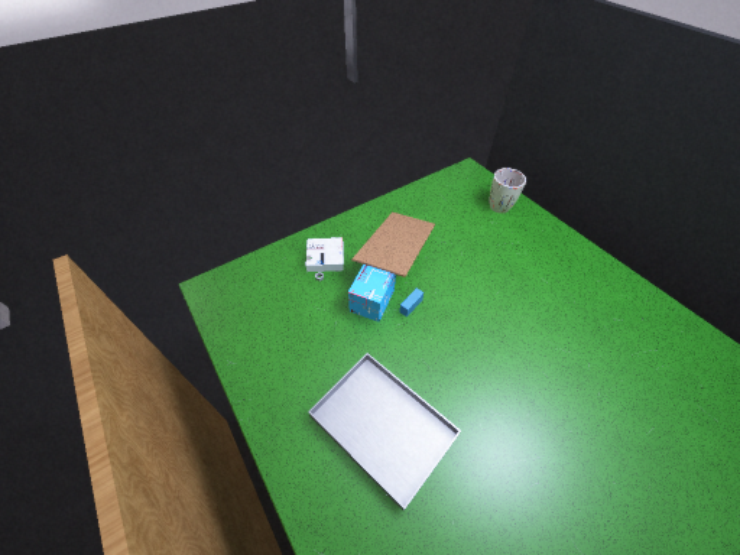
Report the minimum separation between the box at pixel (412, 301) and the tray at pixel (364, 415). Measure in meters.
0.11
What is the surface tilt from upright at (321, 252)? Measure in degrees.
90
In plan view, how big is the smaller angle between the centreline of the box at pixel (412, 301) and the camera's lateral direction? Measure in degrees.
50
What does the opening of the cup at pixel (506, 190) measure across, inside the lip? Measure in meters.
0.06
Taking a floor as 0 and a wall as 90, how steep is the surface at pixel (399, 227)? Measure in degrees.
17
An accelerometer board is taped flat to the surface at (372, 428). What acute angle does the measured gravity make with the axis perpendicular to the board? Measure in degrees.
0
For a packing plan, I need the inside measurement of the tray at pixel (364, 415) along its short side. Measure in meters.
0.13
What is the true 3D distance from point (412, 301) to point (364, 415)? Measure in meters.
0.22
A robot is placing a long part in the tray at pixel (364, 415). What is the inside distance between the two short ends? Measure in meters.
0.19
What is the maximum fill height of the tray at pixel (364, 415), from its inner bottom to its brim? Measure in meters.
0.02
